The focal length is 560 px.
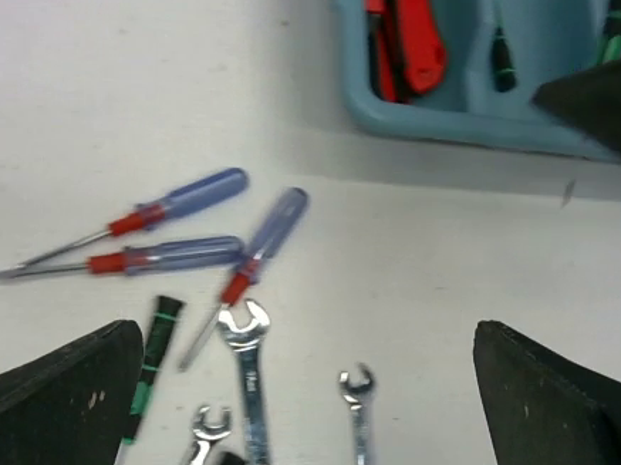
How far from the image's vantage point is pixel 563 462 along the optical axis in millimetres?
91

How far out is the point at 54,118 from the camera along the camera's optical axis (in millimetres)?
385

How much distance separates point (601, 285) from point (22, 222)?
0.498 metres

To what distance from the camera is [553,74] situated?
521 millimetres

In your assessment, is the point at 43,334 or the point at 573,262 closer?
the point at 43,334

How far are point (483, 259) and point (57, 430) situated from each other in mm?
429

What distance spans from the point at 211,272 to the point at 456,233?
0.215 m

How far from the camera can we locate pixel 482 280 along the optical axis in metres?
0.477

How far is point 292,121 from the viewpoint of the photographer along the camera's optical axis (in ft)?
1.467

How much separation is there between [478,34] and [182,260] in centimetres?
28.7

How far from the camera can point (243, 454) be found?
0.377 metres

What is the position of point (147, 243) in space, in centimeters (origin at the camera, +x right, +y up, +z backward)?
(-11.2, -0.8, -38.6)

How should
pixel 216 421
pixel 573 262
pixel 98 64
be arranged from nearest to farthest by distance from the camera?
1. pixel 216 421
2. pixel 98 64
3. pixel 573 262

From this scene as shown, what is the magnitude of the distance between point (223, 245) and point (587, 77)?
24.6cm

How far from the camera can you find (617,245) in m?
0.543

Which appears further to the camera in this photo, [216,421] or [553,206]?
[553,206]

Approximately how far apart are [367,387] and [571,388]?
0.339m

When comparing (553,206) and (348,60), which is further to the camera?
(553,206)

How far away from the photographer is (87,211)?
1.243ft

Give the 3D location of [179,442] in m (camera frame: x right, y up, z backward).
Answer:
(-0.088, -0.141, -0.364)

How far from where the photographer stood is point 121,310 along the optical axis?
0.371 meters

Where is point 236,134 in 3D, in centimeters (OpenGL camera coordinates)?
(-5.6, 7.4, -42.8)

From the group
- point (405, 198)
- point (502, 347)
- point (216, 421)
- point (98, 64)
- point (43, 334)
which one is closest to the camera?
point (502, 347)
